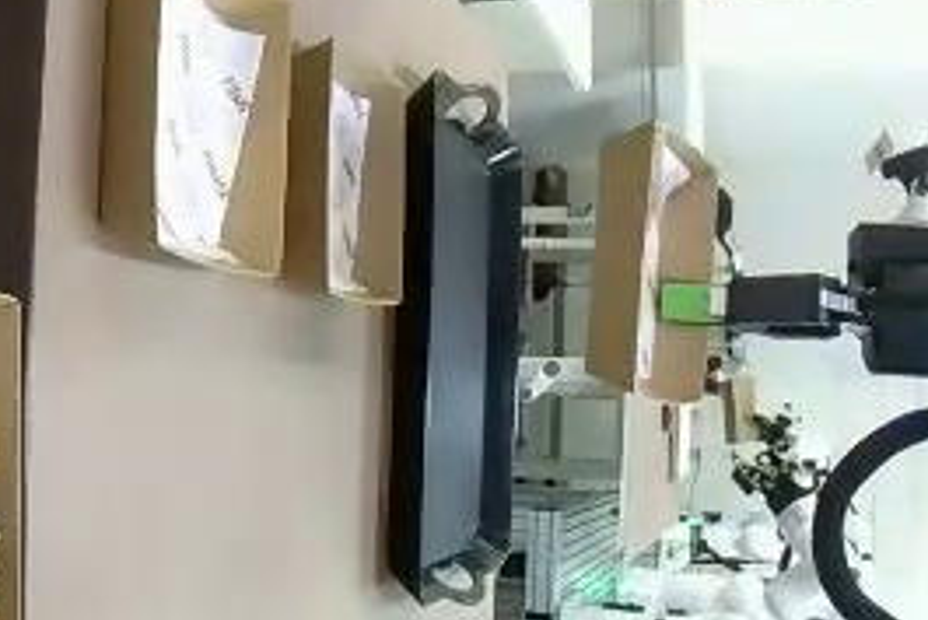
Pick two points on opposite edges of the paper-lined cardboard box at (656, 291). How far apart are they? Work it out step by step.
Actual size ≈ 13.7 cm
Endpoints: (648, 397), (669, 136)
Size in the image = √((669 − 648)² + (397 − 136)²) = 262 px
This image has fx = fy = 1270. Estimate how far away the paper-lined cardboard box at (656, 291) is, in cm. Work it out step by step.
Distance = focal length × actual size / size in the image = 1270 × 13.7 / 262 = 66.4 cm
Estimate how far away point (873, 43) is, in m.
4.053
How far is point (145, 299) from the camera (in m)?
0.556
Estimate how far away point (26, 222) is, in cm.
42.1
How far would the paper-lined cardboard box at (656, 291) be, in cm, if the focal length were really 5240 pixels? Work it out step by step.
Distance = focal length × actual size / size in the image = 5240 × 13.7 / 262 = 274.0 cm
